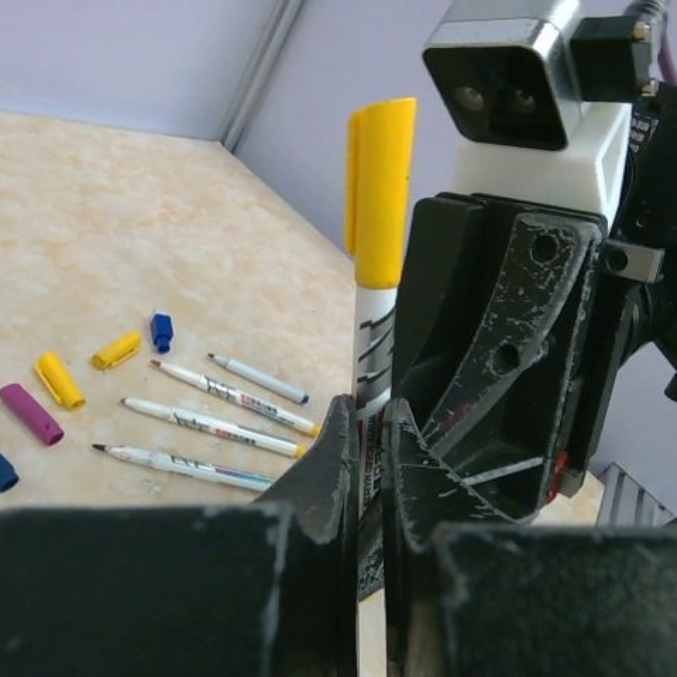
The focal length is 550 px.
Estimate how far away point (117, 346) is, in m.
0.379
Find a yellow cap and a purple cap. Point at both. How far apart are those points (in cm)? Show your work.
Yellow cap: at (381, 127), depth ≈ 11.6 cm
Purple cap: at (14, 395), depth ≈ 30.7 cm
Gap across the image ≈ 21.7 cm
Depth gap = 30.7 − 11.6 = 19.1 cm
Total distance = √(gap across the image² + depth gap²) = √(21.7² + 19.1²) = 28.9 cm
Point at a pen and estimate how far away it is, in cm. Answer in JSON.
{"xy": [230, 430], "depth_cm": 38.0}
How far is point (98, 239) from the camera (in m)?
0.474
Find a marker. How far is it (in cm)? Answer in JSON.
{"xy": [202, 381], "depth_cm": 40.3}
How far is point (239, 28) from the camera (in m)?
0.742
